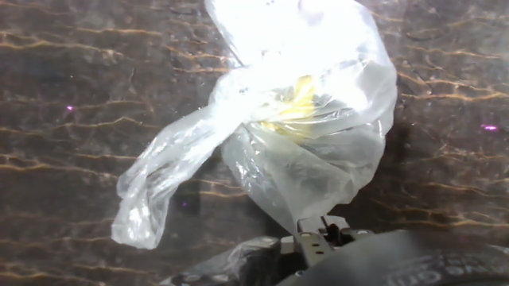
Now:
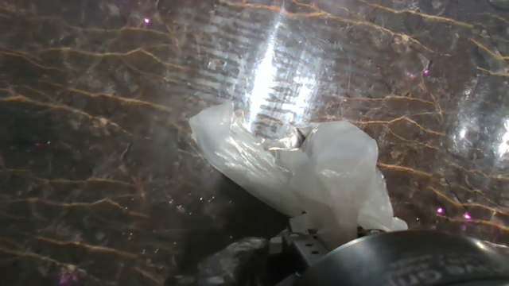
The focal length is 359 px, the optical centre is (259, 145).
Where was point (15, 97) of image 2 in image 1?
[38, 42]
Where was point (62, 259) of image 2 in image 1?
[99, 169]
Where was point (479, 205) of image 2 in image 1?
[443, 80]
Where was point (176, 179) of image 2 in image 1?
[176, 93]
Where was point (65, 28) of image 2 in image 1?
out of view
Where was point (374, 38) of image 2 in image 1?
out of view
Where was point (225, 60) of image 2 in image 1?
out of view
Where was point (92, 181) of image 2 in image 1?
[110, 104]
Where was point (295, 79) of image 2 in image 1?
out of view
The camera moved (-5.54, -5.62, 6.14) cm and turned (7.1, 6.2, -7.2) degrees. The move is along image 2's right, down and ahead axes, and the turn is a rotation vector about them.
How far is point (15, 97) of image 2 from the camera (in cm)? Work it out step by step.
Same point in image 1: (38, 42)
Lens distortion: small
Corrected for the turn = (38, 42) rotated by (-7.1, -6.2, 7.2) degrees = (2, 53)
Disparity in y = 53 − 97 = -44 px
Pixels from centre = 53 − 145 = -92 px
Depth = (focal length × move down − pixels from centre × move ahead) / disparity = (359 × (-5.62) − (-92) × 6.14) / (-44) = (-2017.58 − (-564.88)) / (-44) = -1452.7 / (-44) = 33.0 cm
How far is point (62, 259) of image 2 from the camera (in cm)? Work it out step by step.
Same point in image 1: (99, 169)
Lens distortion: small
Corrected for the turn = (99, 169) rotated by (-7.1, -6.2, 7.2) degrees = (43, 192)
Disparity in y = 192 − 259 = -67 px
Pixels from centre = 192 − 145 = 47 px
Depth = (focal length × move down − pixels from centre × move ahead) / disparity = (359 × (-5.62) − 47 × 6.14) / (-67) = (-2017.58 − 288.58) / (-67) = -2306.16 / (-67) = 34.4 cm
